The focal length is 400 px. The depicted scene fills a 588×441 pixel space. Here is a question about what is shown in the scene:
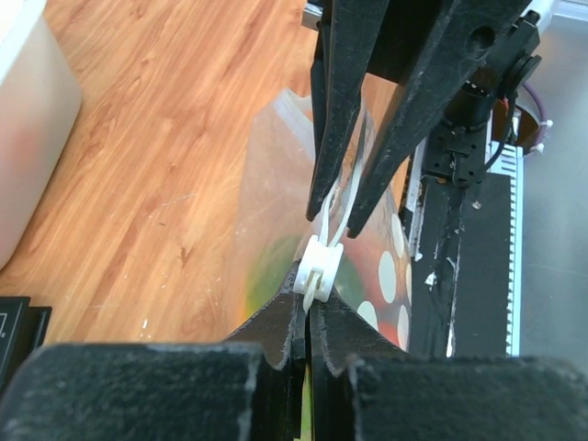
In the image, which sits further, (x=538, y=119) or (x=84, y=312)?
(x=538, y=119)

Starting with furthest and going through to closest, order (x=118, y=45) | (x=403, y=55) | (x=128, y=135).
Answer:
1. (x=118, y=45)
2. (x=128, y=135)
3. (x=403, y=55)

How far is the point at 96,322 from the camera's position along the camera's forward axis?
0.381 meters

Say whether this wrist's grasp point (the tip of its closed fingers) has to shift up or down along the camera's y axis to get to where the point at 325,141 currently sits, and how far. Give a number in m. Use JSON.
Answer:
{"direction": "up", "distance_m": 0.046}

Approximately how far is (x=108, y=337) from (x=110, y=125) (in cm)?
25.7

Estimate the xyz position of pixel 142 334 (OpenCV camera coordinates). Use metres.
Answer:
(-0.141, 0.107, 0.376)

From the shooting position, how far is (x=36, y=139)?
40.7cm

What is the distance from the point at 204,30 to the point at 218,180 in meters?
0.257

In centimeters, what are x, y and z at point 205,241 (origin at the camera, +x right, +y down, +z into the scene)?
(-9.2, 2.2, 41.9)

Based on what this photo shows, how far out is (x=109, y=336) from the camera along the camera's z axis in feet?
1.229

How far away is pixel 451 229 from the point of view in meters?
0.423

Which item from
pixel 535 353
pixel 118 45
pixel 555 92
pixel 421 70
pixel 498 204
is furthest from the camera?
pixel 118 45

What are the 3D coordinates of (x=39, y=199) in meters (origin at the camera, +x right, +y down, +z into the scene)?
(-0.269, -0.022, 0.431)

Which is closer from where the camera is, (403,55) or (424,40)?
(424,40)

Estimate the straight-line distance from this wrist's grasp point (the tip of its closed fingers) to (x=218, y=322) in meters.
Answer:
0.256

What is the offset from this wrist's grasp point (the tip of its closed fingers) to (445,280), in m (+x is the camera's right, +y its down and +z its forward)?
(0.149, 0.043, 0.248)

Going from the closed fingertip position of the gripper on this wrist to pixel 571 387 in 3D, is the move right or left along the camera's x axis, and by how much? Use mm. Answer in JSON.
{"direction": "right", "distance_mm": 17}

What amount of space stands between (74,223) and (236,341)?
16.31 inches

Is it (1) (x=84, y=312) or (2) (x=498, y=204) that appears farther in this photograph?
(2) (x=498, y=204)

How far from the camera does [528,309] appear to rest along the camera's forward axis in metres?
0.381

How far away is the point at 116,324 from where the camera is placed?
0.380 meters

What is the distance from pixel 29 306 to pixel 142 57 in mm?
347

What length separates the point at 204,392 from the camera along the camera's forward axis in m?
0.032

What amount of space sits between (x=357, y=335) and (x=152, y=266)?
361mm

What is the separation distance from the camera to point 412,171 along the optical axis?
18.24 inches

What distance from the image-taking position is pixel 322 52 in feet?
0.578

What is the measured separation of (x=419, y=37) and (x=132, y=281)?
35.2 cm
